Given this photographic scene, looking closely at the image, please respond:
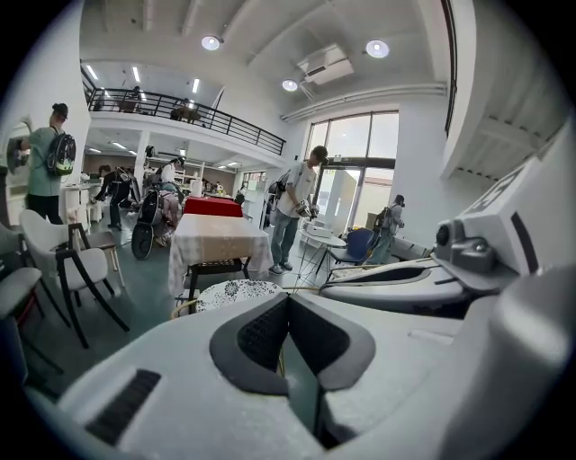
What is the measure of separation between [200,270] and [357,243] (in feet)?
6.129

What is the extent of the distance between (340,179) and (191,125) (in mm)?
4521

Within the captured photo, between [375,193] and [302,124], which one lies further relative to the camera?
[302,124]

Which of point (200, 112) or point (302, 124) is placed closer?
point (200, 112)

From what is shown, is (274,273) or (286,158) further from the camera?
(286,158)

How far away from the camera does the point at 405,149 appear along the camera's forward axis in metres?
2.515

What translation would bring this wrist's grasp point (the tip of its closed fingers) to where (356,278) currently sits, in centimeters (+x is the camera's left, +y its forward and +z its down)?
(-5.7, 0.7, -0.5)

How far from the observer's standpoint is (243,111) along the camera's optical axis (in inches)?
156.79

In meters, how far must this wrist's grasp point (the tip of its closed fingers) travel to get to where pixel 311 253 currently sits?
2.708

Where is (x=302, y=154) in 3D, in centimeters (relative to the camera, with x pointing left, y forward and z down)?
(-58.4, 498.3, -287.4)

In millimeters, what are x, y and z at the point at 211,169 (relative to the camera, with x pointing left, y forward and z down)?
(3268, 5074, -2477)

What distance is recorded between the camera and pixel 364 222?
3699mm

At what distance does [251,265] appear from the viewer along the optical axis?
110.7cm

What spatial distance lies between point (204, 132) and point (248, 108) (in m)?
2.077

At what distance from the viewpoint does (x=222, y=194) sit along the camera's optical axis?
2.948 meters

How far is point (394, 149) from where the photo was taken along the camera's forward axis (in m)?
2.896

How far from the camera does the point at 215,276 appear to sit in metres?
1.297

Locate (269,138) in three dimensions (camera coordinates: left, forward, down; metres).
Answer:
(0.768, 5.045, -3.700)

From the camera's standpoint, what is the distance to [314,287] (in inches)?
62.15

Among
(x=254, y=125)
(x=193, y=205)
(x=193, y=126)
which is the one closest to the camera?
(x=193, y=205)

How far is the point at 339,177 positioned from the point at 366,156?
1505 millimetres

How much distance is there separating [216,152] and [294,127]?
3436 mm

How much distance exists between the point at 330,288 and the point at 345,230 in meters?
4.220

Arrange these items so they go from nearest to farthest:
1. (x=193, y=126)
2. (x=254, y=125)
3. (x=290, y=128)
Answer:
(x=193, y=126)
(x=254, y=125)
(x=290, y=128)

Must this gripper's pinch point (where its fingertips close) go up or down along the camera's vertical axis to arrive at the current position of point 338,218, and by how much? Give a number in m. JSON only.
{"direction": "up", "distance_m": 0.280}

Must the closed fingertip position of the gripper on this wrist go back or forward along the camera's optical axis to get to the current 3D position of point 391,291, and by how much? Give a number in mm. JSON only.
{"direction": "back", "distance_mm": 44}

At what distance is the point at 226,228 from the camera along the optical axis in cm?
96.5
